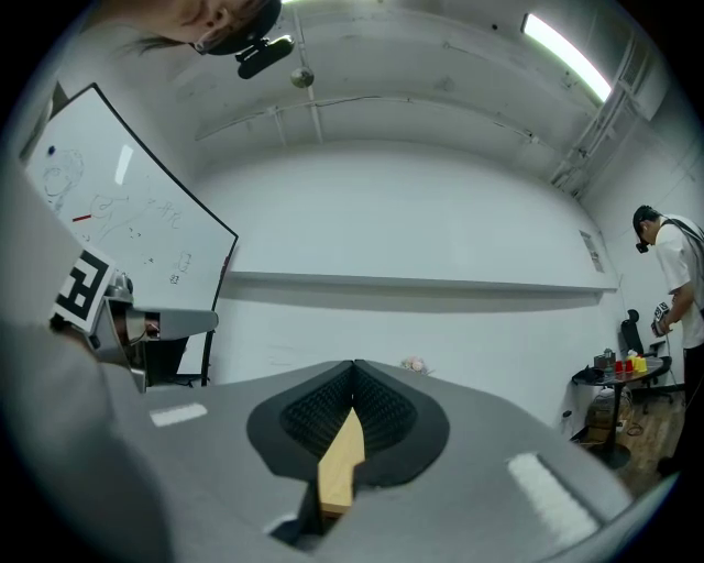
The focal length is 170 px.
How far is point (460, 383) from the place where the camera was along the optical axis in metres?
0.772

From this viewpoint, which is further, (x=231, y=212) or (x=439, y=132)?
(x=439, y=132)

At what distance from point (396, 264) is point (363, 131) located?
158.9 centimetres

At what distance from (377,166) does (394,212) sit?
582 millimetres

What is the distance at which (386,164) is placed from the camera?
1.287 metres

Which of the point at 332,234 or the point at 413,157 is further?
the point at 413,157

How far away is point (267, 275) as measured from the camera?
3.159 ft

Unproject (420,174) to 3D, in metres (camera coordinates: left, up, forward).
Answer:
(-0.560, 0.884, 1.221)

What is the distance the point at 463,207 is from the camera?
3.479 ft

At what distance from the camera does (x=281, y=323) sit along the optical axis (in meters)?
0.962

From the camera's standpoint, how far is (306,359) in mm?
879

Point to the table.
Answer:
(340, 467)

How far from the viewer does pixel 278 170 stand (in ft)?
4.406

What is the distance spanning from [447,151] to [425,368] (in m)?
2.055

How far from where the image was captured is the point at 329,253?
946 mm

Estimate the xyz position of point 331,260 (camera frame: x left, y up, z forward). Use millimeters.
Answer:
(131, 103, 930)

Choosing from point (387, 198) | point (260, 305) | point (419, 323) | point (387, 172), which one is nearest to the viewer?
point (419, 323)

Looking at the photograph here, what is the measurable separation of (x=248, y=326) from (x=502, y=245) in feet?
5.944
